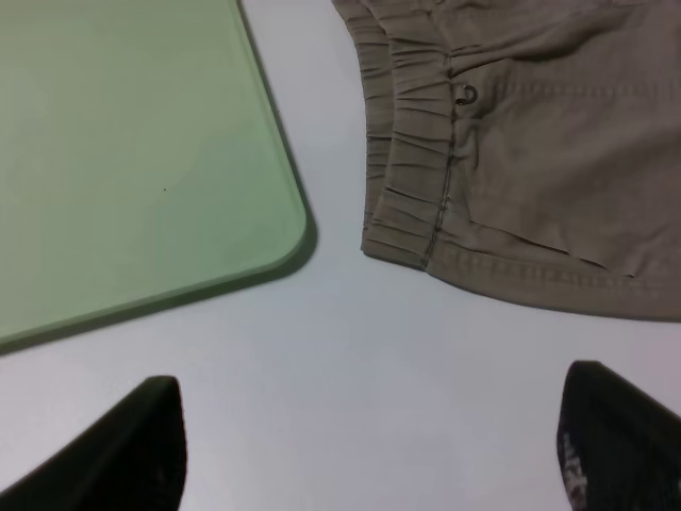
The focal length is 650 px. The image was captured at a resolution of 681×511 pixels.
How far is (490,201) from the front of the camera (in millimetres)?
420

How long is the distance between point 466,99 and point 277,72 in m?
0.145

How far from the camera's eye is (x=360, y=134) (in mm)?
458

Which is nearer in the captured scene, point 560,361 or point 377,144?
point 560,361

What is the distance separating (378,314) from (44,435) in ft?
0.639

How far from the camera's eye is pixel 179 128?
45.7cm

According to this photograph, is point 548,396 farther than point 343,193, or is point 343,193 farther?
point 343,193

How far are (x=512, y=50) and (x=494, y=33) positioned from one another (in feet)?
0.085

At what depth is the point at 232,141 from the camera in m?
0.451

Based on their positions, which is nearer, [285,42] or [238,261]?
[238,261]

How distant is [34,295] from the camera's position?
390 millimetres

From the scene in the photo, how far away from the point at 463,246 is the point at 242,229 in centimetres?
14.0

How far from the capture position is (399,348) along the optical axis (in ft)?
1.221

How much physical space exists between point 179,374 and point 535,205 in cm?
24.2

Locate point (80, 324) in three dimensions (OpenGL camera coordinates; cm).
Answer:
(-15.4, -4.2, -38.6)

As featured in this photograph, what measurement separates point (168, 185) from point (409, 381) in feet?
0.668

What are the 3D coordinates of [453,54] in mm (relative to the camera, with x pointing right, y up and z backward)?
(83, 145, -476)

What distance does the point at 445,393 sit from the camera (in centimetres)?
35.8

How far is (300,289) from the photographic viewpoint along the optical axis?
0.395 metres

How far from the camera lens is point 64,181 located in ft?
1.422

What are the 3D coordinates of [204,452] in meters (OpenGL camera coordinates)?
(-0.072, -0.106, -0.345)
